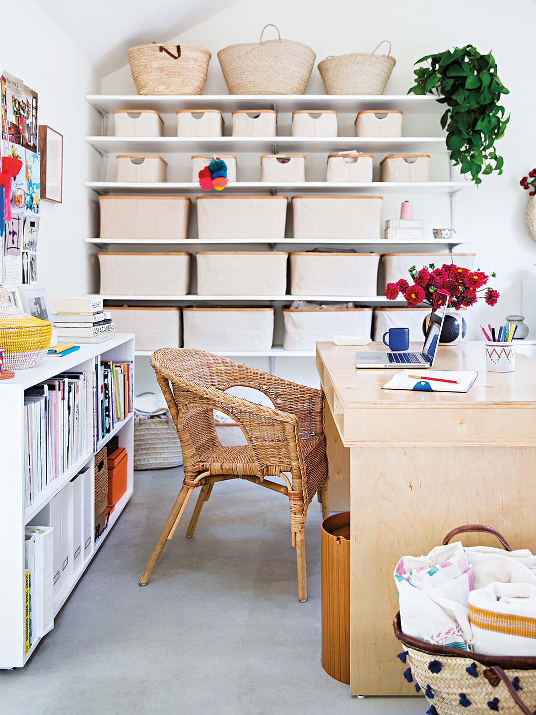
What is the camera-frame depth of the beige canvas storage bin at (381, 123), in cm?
354.3
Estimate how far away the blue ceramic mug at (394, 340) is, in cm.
243.8
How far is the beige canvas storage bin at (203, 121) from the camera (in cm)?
354.7
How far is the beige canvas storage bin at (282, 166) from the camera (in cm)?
353.7
